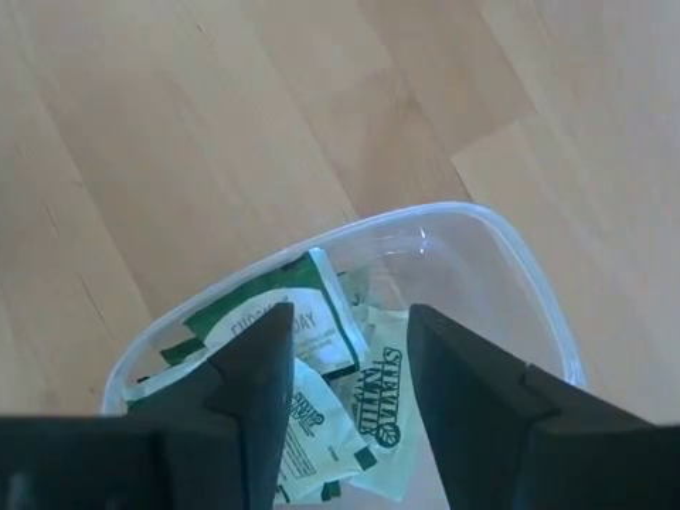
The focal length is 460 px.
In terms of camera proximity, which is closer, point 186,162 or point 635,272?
point 186,162

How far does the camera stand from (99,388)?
6.91 inches

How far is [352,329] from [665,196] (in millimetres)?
166

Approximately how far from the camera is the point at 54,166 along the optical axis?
0.181 m

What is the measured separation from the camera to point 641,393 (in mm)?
207

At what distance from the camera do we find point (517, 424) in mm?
62

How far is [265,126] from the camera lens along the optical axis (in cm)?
19.6

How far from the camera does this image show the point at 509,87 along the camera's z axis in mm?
212

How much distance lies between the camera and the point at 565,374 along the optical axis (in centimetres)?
15.7

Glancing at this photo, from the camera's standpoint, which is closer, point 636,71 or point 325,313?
point 325,313

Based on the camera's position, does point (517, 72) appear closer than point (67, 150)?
No

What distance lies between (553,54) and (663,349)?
14.1cm

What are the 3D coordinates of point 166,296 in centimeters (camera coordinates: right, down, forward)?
(-7.1, 1.7, 18.3)

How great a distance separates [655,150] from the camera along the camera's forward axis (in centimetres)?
21.9

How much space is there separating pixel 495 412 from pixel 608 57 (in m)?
0.216

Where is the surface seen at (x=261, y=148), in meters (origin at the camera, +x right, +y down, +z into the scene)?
(-0.034, -0.046, 0.195)

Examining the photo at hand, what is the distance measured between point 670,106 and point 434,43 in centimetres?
11.4
